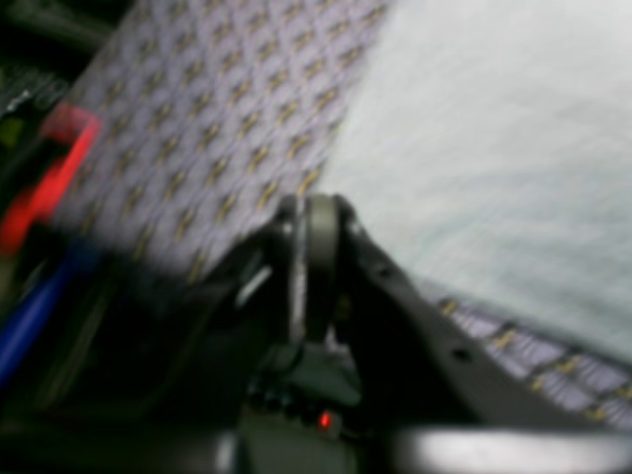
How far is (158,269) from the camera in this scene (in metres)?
0.223

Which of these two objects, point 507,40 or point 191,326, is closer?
point 191,326

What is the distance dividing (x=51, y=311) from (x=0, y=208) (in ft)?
0.281

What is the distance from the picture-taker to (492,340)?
22.2 centimetres

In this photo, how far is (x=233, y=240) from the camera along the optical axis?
0.758ft

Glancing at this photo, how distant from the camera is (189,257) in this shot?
0.740 ft

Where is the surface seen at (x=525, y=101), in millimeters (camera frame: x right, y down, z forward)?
(157, -102, 271)

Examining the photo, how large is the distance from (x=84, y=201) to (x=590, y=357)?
0.339 meters

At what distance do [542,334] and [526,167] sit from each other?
115mm

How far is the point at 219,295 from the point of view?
0.078 m

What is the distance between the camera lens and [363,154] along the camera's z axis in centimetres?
25.3

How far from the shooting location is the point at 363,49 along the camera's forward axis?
0.909 feet

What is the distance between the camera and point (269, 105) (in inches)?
10.24

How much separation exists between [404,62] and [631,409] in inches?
10.78

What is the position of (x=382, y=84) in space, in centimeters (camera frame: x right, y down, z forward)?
(5.0, -11.4, 26.9)

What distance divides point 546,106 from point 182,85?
0.887 ft

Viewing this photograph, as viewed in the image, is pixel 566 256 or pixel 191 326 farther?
pixel 566 256

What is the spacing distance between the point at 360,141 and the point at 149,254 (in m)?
0.162

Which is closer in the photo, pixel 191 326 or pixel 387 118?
pixel 191 326

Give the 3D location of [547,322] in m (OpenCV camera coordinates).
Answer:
(0.146, 0.054, 0.228)

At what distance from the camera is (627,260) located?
0.790 ft
